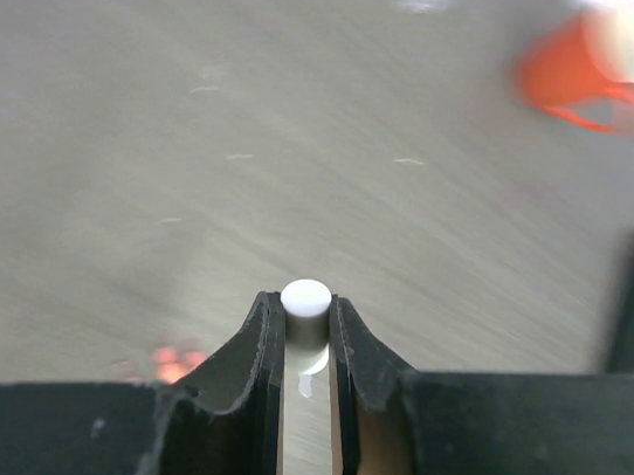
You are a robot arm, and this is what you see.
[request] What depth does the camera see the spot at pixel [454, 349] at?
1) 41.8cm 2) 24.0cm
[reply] 1
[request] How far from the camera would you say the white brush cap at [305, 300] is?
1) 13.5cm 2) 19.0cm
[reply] 1
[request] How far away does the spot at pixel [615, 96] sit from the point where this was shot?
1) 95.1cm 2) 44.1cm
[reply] 2
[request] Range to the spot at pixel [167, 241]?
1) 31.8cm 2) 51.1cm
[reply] 1
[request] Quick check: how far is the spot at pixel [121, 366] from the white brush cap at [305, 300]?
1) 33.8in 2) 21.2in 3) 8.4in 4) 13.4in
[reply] 3
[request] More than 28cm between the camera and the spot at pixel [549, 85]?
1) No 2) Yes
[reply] 2
